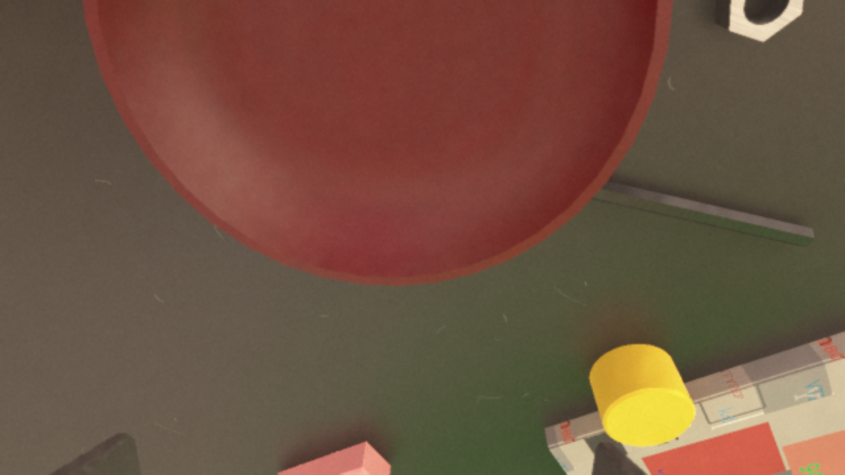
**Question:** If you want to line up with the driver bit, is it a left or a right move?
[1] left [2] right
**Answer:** 2

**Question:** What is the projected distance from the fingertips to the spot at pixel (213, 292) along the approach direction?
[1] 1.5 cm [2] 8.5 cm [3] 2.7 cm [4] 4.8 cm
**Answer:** 2

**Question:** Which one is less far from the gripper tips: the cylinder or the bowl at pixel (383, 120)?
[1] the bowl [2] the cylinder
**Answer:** 1

